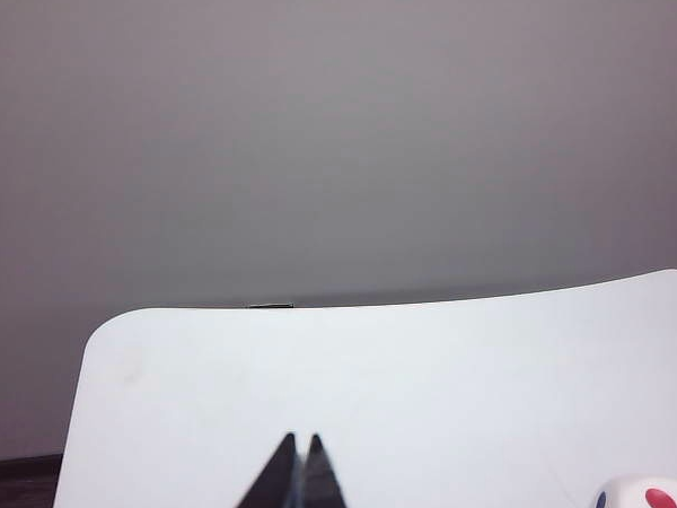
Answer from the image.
What's the z-distance of the dice seen at (651, 499) from the camera? I'd say 27.4 cm.
How far does the camera sit from the bare table seen at (431, 371)? 45.3 cm, roughly.
Report the depth value at the surface at (60, 308). 83.0 cm or so.
depth of the surface at (625, 10) relative to the surface at (633, 418), how much more Something like 31.5 cm.
is the surface at (635, 130) more distant from the lens than the surface at (511, 446) yes
